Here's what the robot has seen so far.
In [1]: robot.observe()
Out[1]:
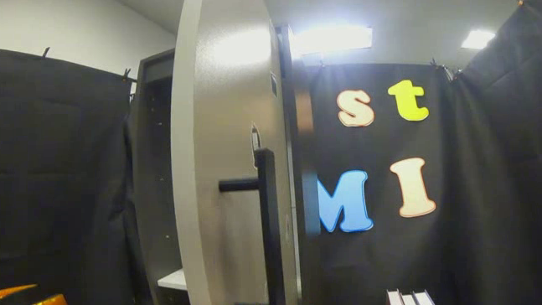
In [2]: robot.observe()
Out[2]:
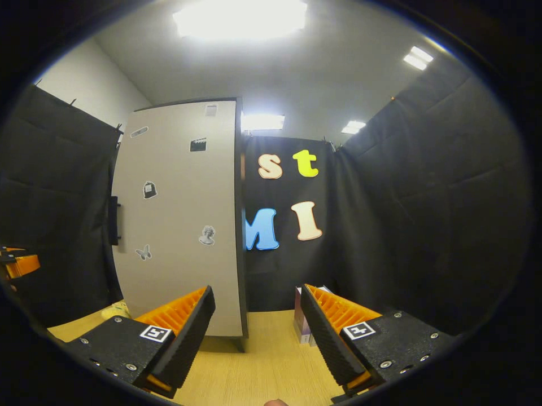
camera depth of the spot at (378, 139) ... 0.857 metres
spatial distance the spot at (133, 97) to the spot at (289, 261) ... 2.968 metres
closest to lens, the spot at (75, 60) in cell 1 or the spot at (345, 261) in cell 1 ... the spot at (345, 261) in cell 1
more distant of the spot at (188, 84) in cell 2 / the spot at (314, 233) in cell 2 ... the spot at (188, 84) in cell 2
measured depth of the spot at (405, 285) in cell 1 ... 0.903 metres
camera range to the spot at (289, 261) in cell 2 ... 1.060 metres
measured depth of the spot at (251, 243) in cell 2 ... 1.072 metres
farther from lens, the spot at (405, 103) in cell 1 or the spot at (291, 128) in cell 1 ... the spot at (405, 103) in cell 1
